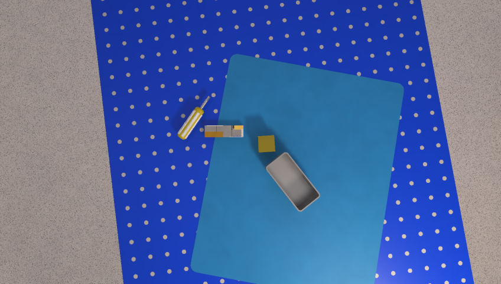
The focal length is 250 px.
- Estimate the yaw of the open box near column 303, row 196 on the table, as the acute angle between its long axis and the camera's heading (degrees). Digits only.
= 37
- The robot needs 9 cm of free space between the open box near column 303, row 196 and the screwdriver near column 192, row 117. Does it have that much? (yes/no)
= yes
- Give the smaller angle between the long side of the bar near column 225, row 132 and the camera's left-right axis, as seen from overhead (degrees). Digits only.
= 0
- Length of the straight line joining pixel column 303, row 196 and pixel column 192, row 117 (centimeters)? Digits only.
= 28
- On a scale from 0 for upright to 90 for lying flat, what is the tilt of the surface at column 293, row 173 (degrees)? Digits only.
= 90
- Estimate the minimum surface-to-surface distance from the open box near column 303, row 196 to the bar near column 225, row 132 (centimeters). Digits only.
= 8
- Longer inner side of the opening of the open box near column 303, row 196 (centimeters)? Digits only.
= 11
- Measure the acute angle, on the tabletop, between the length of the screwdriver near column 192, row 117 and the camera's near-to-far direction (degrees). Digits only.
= 36
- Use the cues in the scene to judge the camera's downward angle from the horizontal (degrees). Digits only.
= 87
